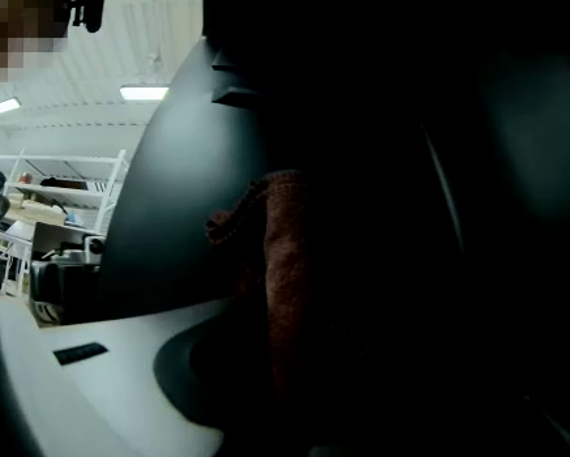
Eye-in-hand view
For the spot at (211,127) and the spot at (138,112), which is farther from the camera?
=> That would be the spot at (138,112).
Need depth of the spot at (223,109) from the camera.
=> Looks like 0.160 m.
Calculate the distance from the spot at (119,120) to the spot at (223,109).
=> roughly 3.663 m
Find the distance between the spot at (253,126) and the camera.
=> Estimated at 0.160 m.
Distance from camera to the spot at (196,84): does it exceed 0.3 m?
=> nope
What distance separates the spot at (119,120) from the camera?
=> It's roughly 2.285 m from the lens.
